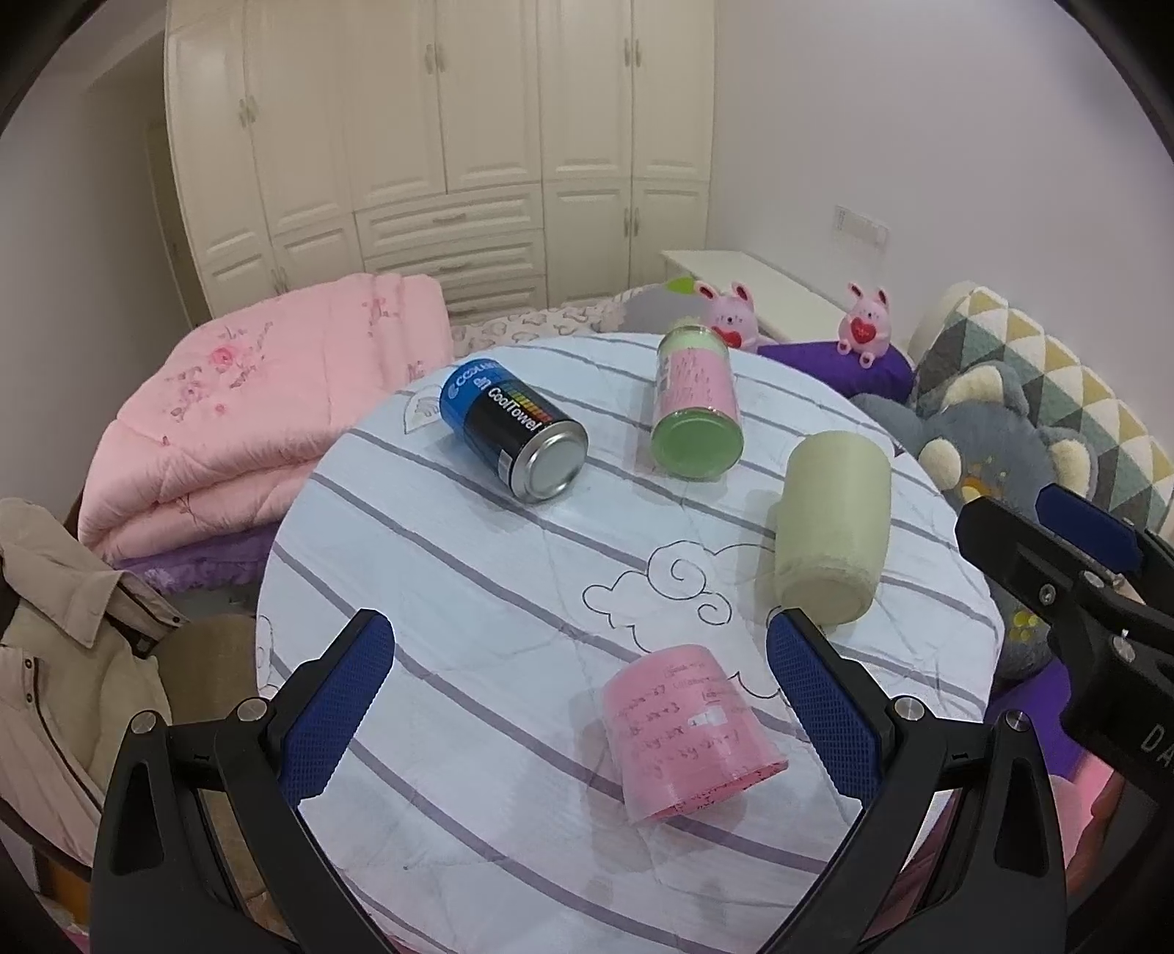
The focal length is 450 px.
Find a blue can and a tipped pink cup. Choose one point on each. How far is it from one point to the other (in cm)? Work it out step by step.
Blue can: pixel (513, 440), depth ≈ 28.5 cm
Tipped pink cup: pixel (686, 740), depth ≈ 14.8 cm
Difference across the image ≈ 14.9 cm
Depth difference = 28.5 − 14.8 = 13.7 cm
Straight-line distance = √(difference across the image² + depth difference²) = √(14.9² + 13.7²) = 20.2 cm
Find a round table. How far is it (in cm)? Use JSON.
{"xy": [469, 586], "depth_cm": 26.7}
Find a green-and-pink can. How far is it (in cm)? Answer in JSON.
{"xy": [694, 414], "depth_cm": 29.5}
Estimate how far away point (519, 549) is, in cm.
28.9
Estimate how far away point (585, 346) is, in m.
0.480
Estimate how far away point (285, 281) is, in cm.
152.1
